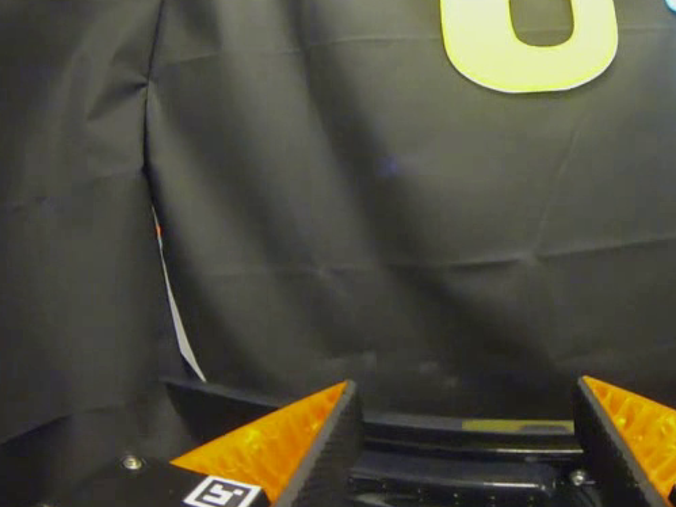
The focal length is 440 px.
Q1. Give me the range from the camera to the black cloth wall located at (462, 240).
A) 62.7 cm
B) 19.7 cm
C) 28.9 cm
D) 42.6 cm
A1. A

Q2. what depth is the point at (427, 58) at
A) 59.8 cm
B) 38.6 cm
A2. A

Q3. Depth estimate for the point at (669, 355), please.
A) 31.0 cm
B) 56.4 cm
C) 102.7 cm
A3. B

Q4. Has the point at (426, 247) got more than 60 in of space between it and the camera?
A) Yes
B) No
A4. B

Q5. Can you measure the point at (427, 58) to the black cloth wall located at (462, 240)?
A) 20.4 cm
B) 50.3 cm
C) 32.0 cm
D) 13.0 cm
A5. C

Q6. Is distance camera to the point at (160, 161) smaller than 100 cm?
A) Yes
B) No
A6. A

